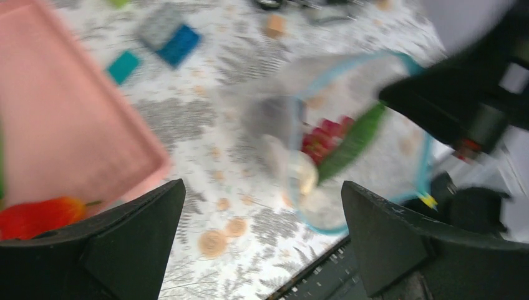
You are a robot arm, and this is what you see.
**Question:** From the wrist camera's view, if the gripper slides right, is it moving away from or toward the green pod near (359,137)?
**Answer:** toward

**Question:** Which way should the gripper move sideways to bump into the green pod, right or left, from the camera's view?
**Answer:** right

